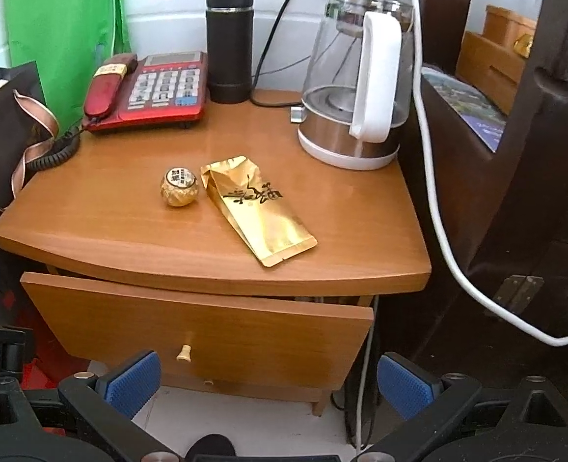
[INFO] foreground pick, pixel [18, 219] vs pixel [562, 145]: pixel [562, 145]
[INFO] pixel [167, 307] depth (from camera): 32 centimeters
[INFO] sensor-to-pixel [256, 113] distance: 53 centimeters
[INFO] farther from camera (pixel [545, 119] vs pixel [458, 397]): pixel [545, 119]
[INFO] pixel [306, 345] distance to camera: 35 centimeters
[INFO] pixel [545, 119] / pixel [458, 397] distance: 21 centimeters
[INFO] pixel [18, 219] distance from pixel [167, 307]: 21 centimeters
